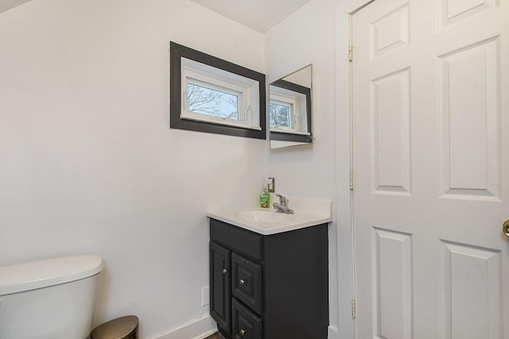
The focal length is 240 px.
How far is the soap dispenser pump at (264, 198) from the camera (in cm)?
188.9
